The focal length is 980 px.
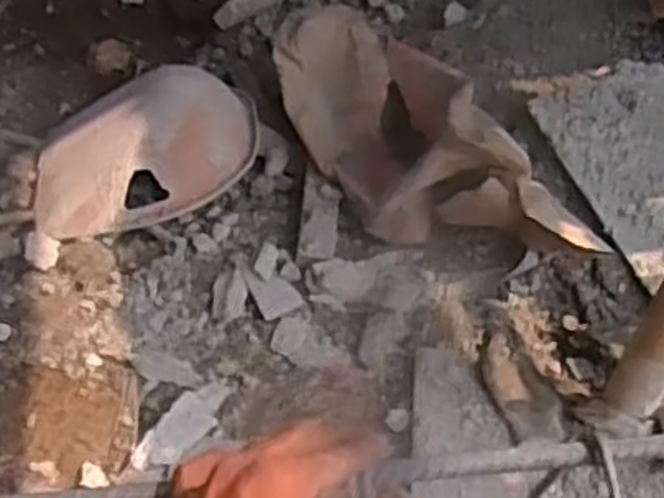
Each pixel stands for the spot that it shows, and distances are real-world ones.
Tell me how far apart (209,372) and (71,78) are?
84.3 centimetres

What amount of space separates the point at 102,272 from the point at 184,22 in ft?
2.995

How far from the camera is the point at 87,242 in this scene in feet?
5.671

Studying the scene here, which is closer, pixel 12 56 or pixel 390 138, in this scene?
pixel 390 138

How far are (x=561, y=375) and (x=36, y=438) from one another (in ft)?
2.619

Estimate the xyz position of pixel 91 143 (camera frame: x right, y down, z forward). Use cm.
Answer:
(-43.9, -19.3, 184.8)

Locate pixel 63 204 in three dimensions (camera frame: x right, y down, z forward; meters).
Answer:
(-0.472, -0.078, 1.786)

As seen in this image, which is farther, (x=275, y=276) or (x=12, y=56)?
(x=12, y=56)

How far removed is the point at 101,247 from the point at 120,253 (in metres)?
0.038

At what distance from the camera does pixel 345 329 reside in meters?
1.637

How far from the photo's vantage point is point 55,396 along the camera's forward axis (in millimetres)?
1544

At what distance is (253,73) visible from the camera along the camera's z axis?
81.23 inches

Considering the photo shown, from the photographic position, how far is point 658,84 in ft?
6.250

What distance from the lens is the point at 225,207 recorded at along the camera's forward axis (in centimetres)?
180.1

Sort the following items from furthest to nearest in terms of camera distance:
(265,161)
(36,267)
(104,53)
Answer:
1. (104,53)
2. (265,161)
3. (36,267)

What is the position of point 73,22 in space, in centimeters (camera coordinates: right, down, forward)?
(-59.4, -52.4, 233.0)

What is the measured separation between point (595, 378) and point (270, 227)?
638 mm

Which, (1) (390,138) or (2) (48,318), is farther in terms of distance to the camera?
(1) (390,138)

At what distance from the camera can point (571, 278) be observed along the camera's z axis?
1.680 metres

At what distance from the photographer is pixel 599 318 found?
1595 millimetres

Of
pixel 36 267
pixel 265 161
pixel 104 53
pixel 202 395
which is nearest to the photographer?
pixel 202 395

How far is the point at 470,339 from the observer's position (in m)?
1.583

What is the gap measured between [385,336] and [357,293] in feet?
0.323
